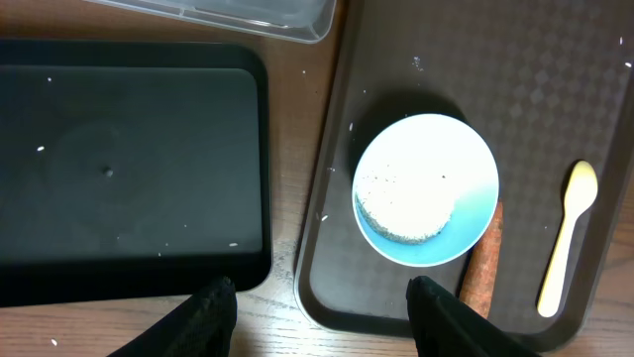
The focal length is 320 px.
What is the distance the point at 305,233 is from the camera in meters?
0.29

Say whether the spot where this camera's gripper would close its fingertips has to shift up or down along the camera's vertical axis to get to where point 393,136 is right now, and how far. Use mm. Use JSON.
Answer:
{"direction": "up", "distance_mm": 69}

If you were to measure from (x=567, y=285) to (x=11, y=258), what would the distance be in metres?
0.51

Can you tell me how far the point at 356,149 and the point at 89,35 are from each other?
0.23 meters

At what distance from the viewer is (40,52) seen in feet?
0.79

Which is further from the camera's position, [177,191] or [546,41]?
[546,41]

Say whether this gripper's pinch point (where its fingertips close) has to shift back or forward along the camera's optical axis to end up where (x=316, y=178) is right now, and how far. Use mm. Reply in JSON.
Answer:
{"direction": "forward", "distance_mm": 188}

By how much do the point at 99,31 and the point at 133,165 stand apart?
0.11 metres

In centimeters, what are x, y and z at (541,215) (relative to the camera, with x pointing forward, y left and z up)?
(31.5, -21.9, -3.6)

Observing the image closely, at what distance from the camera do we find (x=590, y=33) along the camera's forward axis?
299mm

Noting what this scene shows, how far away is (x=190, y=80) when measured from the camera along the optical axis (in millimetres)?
262

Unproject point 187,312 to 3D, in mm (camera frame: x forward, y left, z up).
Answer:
(68, 28, -28)

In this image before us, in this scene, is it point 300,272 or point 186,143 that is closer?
point 186,143

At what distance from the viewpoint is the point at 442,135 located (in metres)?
0.26

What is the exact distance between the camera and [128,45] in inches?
9.78

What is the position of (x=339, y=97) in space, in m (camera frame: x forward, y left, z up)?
(0.277, -0.017, 0.070)

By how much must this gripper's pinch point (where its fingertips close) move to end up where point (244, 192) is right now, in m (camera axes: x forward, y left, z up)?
(0.182, 0.064, 0.022)

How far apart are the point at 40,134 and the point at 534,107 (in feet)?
1.41

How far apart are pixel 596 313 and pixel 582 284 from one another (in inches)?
1.75

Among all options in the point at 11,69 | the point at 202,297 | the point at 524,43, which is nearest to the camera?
the point at 202,297

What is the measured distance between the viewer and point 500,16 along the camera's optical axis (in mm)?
287

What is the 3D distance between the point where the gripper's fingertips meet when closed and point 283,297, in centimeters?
21.6

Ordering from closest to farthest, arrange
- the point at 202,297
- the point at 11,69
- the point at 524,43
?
the point at 202,297, the point at 11,69, the point at 524,43

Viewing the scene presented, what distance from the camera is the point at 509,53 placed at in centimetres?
29.2

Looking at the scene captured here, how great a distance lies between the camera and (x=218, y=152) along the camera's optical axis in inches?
10.68

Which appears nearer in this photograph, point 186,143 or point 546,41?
point 186,143

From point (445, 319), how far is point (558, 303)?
347 millimetres
